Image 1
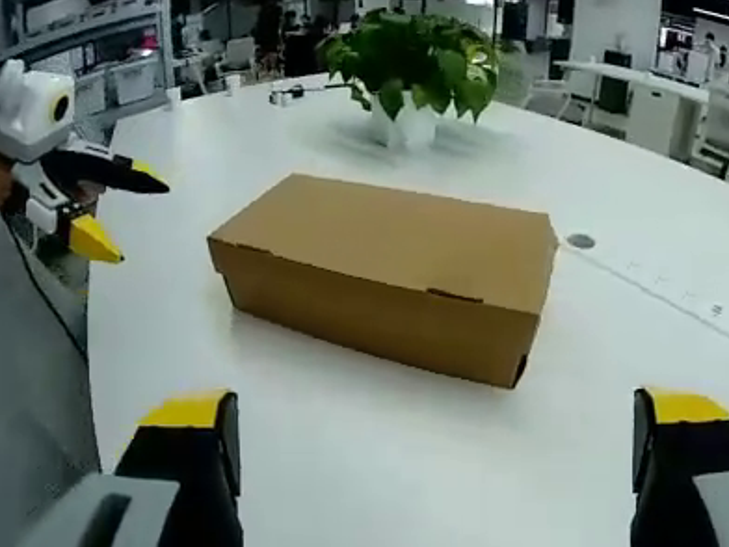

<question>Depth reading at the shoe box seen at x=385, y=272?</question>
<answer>12in or so.</answer>
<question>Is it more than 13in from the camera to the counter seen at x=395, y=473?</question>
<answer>no</answer>
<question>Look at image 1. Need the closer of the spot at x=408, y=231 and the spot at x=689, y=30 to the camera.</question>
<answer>I'd say the spot at x=408, y=231.</answer>
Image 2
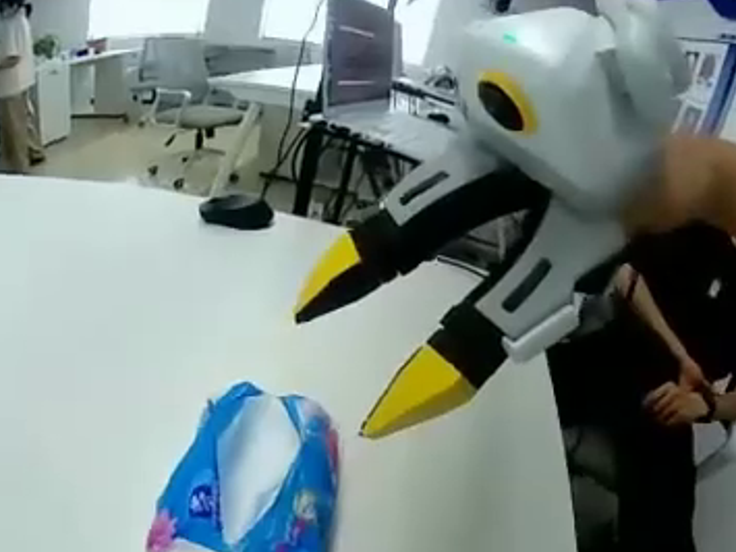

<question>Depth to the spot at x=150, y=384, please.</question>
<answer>About 12in from the camera.</answer>
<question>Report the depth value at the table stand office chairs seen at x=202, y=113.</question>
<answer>I'd say 94in.</answer>
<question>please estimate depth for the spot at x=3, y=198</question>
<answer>21in from the camera.</answer>
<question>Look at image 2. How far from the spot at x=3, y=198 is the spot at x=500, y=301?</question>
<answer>Close to 31in.</answer>
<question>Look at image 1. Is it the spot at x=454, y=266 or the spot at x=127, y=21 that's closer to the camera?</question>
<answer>The spot at x=454, y=266 is closer to the camera.</answer>
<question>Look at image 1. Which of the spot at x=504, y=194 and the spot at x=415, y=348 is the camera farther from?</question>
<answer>The spot at x=504, y=194 lies farther out.</answer>
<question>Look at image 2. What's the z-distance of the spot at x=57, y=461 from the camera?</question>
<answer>About 9in from the camera.</answer>
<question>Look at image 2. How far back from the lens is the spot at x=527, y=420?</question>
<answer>15in or so.</answer>
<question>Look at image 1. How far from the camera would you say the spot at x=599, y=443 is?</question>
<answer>The spot at x=599, y=443 sits about 10in away.</answer>
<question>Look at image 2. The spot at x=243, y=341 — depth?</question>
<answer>Roughly 15in from the viewpoint.</answer>
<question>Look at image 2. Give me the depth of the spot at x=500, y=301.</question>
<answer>That's 6in.</answer>
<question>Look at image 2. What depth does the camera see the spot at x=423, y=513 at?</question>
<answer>11in from the camera.</answer>
